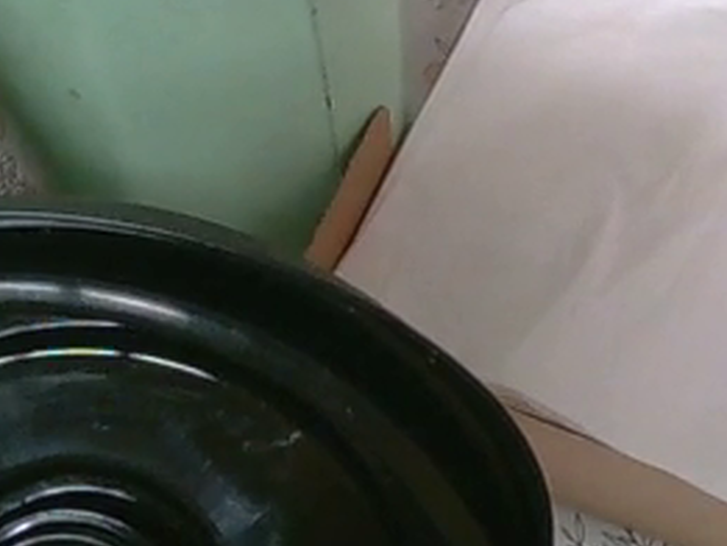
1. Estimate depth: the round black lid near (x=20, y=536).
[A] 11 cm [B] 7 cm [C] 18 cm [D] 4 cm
A
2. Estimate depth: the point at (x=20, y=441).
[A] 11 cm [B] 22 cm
A
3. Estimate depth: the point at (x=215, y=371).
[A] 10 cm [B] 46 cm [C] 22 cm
A
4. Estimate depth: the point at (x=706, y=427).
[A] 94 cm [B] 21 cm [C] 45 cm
B
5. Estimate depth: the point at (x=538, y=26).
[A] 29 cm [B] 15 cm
A
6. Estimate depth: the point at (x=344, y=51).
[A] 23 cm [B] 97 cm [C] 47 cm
A
